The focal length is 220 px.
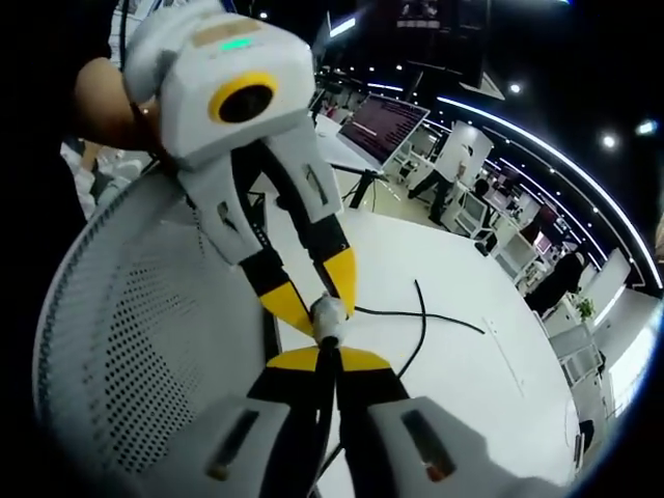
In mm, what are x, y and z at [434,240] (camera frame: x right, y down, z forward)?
(401, -41, 786)

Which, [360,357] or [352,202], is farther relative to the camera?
[352,202]

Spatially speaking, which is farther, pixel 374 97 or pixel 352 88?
pixel 352 88

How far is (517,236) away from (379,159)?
2.509 metres

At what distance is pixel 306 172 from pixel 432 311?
457 mm

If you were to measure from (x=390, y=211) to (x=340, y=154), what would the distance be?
2742 mm

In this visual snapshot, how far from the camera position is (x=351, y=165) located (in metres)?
0.557

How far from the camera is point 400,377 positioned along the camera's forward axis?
301mm

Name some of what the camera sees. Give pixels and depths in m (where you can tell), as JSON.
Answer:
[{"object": "black cable", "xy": [323, 411]}, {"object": "gland", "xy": [327, 310], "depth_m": 0.126}]

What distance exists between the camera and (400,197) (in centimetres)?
397.8

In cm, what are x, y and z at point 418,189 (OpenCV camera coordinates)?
(174.1, -122.1, 399.7)

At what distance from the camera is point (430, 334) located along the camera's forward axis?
39.8 centimetres

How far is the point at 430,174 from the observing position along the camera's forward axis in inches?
147.83

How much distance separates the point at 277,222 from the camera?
49.0 cm

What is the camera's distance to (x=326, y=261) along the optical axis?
0.433 ft

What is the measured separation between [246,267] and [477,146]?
6534 millimetres

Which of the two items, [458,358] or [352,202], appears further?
[352,202]

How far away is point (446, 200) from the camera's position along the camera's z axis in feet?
11.872
